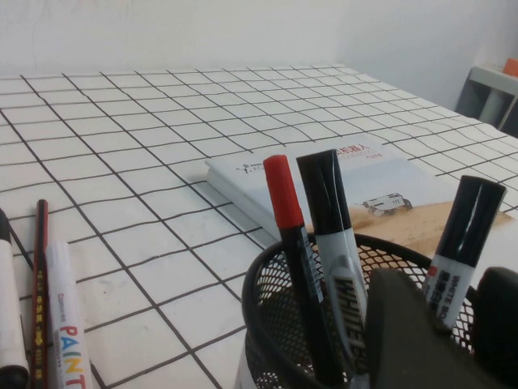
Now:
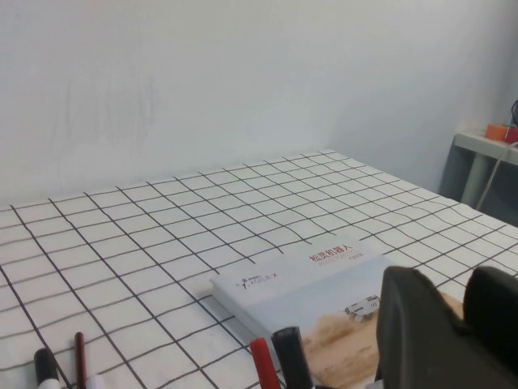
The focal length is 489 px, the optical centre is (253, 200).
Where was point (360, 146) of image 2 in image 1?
[373, 66]
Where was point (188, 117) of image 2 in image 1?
[186, 0]
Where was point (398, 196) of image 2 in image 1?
[416, 111]
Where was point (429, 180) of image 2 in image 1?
hidden
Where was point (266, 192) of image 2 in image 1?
[271, 94]
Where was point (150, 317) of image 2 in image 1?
[131, 194]
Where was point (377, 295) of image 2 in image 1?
[399, 193]
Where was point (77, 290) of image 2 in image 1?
[45, 161]
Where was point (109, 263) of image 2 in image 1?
[86, 140]
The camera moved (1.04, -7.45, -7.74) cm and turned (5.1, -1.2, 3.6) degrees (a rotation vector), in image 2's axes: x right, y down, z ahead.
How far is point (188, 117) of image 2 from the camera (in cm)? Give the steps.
Same point in image 1: (186, 0)
Lens distortion: small
Without the rotation = (186, 0) rotated by (-5.1, 1.2, -3.6) degrees = (188, 54)
Disparity in y = 54 - 117 = -63 px
Pixels from centre = 54 - 200 = -146 px
Depth = (focal length × move down - pixels from centre × move ahead) / disparity = (489 × (-7.45) - (-146) × (-7.74)) / (-63) = (-3643.05 - 1130.04) / (-63) = -4773.09 / (-63) = 75.8 cm
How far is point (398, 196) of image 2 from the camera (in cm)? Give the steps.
Same point in image 1: (416, 111)
Lens distortion: small
Without the rotation = (416, 111) rotated by (-5.1, 1.2, -3.6) degrees = (421, 145)
Disparity in y = 145 - 196 = -51 px
Pixels from centre = 145 - 200 = -55 px
Depth = (focal length × move down - pixels from centre × move ahead) / disparity = (489 × (-7.45) - (-55) × (-7.74)) / (-51) = (-3643.05 - 425.7) / (-51) = -4068.75 / (-51) = 79.8 cm
